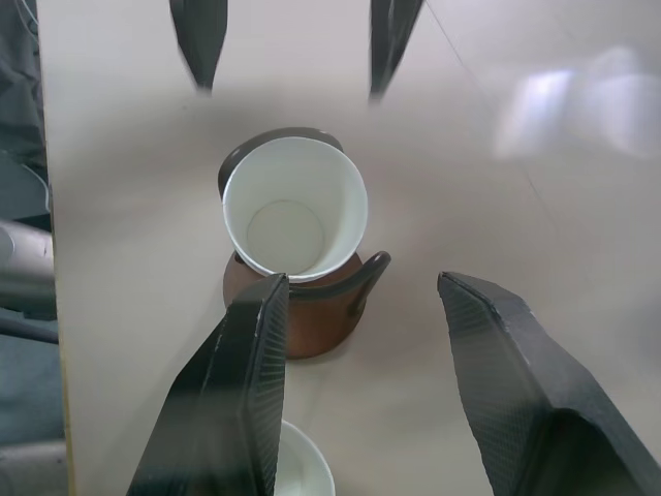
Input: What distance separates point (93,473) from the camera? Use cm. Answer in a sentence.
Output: Along the camera's viewing axis, point (93,473) is 24.9 cm out.
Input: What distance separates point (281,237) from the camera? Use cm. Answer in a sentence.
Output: Along the camera's viewing axis, point (281,237) is 29.3 cm out.
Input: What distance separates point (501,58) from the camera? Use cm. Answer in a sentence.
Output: Along the camera's viewing axis, point (501,58) is 43.9 cm out.
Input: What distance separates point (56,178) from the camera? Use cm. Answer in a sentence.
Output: Along the camera's viewing axis, point (56,178) is 32.4 cm out.
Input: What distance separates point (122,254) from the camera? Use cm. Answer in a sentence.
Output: Along the camera's viewing axis, point (122,254) is 30.4 cm out.
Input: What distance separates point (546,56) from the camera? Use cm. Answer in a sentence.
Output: Along the camera's viewing axis, point (546,56) is 45.2 cm out.
